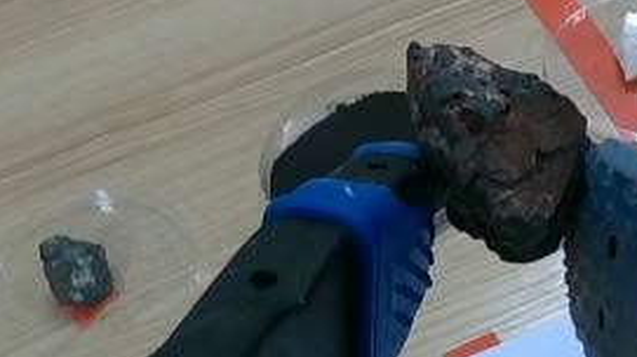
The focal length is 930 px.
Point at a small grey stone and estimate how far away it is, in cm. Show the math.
Pixel: (76, 271)
Opposite edges: (65, 235), (87, 307)
Size in pixels = sqrt((87 - 65)^2 + (307 - 235)^2) = 75 px
True size: about 2.8 cm
Distance = focal length * true size / size in pixels = 930 * 2.8 / 75 = 34.7 cm
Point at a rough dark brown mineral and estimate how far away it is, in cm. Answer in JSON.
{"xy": [497, 146], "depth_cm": 13.4}
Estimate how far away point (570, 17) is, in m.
0.415
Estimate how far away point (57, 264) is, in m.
0.346
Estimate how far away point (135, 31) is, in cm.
45.0
